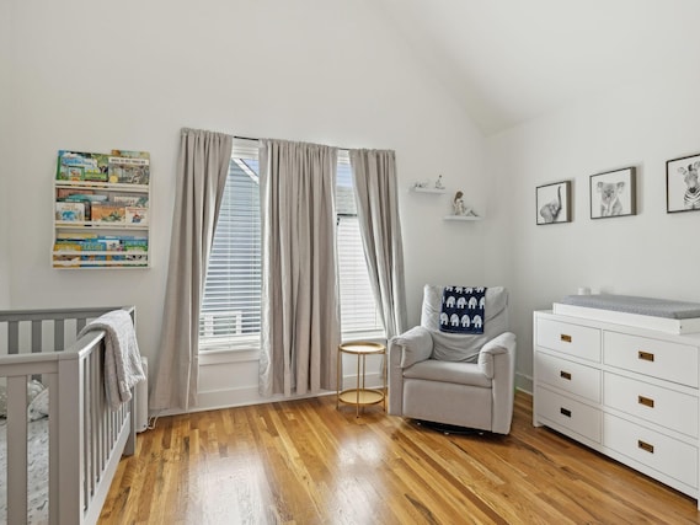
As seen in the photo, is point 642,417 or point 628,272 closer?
point 642,417

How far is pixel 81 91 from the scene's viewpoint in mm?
3016

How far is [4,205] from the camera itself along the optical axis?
111 inches

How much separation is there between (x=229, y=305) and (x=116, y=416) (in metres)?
1.34

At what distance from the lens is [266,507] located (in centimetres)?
203

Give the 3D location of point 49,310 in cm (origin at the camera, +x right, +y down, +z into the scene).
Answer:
(-171, 27, 253)

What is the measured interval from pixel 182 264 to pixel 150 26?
1.74 metres

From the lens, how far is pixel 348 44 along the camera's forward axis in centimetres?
371

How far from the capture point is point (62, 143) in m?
2.96

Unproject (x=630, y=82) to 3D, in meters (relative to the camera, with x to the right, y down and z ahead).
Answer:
(1.84, -1.18, 2.76)

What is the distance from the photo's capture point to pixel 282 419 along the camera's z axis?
3.13 metres

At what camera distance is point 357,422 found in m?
3.07

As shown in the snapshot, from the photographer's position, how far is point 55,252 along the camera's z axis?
9.49ft

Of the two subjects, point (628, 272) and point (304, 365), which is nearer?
point (628, 272)

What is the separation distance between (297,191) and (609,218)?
7.53 ft

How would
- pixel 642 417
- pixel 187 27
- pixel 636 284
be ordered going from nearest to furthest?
pixel 642 417
pixel 636 284
pixel 187 27

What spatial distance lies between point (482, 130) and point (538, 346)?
226cm

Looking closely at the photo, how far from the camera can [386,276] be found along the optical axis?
12.1 feet

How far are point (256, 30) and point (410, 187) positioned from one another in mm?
1785

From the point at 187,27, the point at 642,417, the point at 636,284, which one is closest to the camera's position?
the point at 642,417

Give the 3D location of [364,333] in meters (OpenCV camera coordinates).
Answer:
(0.13, 0.64, 3.84)

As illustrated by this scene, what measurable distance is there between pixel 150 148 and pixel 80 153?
43 cm

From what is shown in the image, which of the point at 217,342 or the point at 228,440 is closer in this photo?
the point at 228,440
